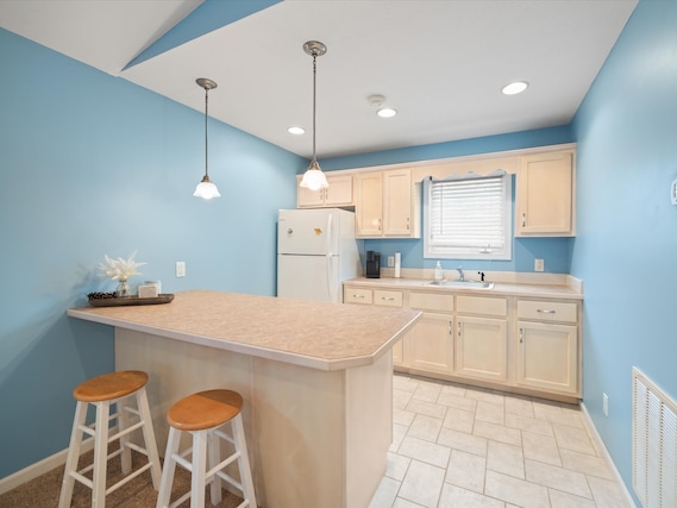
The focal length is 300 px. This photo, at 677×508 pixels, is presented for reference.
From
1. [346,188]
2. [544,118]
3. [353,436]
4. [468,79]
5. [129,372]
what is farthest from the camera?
[346,188]

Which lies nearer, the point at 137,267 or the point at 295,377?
the point at 295,377

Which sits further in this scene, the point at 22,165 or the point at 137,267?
the point at 137,267

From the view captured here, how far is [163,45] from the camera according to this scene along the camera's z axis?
1896mm

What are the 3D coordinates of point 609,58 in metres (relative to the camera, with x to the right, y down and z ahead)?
(1.61, -1.16, 1.70)

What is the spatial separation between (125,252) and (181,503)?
161 cm

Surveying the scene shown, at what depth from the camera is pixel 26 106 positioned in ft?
5.93

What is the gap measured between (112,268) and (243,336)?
4.36 ft

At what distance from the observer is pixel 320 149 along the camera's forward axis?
3.66 meters

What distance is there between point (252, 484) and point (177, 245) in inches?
73.1

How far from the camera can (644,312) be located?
1.28m

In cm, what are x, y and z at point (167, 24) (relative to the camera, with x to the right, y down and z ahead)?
(-101, -136, 184)

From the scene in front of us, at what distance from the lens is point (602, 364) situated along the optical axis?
1.82 meters

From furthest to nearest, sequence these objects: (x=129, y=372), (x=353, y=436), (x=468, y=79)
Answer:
(x=468, y=79) → (x=129, y=372) → (x=353, y=436)

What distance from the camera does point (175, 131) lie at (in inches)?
99.2

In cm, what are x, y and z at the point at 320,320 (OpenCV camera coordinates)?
(-9, 36, 163)

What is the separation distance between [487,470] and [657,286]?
137cm

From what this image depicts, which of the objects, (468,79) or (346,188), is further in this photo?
(346,188)

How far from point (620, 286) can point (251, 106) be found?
112 inches

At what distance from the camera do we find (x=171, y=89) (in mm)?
2349

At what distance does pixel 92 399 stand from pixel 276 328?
92 centimetres

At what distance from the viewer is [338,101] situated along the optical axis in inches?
96.3

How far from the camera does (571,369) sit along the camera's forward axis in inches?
92.8
